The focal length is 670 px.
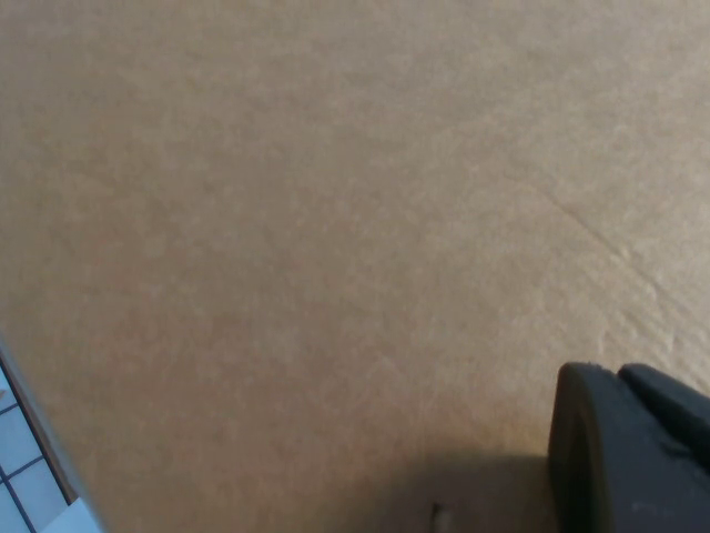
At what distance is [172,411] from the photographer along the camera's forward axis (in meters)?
0.118

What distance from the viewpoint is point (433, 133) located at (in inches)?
6.21

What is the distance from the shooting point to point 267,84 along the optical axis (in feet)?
0.528

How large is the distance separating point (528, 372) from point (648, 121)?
7.9cm

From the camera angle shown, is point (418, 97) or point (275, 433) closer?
point (275, 433)

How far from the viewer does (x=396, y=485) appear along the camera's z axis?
0.380 ft

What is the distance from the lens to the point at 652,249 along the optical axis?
0.477ft

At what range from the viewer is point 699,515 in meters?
0.071

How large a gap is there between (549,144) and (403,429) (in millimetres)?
79

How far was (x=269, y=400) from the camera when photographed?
4.74 inches

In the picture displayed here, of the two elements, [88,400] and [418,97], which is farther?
[418,97]

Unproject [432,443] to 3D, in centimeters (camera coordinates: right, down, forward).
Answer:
(1.5, 3.0, 12.0)

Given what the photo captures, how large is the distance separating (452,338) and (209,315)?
4.7cm

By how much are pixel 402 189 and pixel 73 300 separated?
71mm

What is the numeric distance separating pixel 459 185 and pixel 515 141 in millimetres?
20

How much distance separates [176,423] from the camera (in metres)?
0.117

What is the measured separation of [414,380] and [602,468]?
0.048 m

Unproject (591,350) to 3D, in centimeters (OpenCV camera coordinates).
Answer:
(4.7, 1.5, 13.2)

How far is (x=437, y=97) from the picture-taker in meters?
0.164

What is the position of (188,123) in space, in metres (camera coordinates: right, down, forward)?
(-0.036, -0.034, 0.153)
